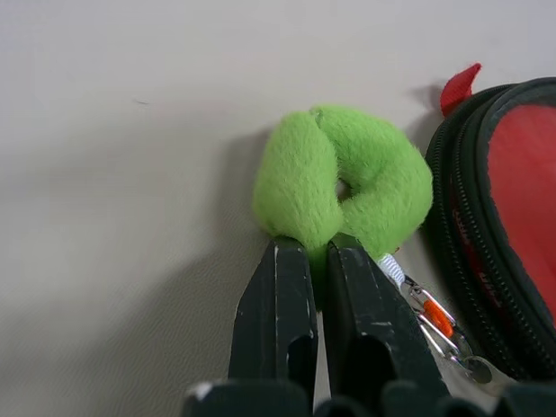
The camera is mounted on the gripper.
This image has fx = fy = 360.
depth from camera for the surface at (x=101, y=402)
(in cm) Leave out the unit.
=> 8.0
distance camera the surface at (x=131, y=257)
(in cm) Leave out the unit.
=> 9.7
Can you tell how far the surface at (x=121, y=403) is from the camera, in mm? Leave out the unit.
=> 80
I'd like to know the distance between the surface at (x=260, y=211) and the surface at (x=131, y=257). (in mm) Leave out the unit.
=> 38
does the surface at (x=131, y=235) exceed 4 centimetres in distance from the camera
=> Yes.
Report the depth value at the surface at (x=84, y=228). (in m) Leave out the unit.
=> 0.099
